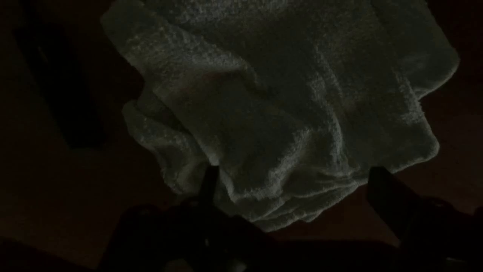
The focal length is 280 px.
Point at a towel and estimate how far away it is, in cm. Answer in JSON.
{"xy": [289, 80], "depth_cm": 18.4}
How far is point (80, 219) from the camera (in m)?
0.29
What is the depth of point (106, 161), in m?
0.25
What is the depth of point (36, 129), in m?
0.23
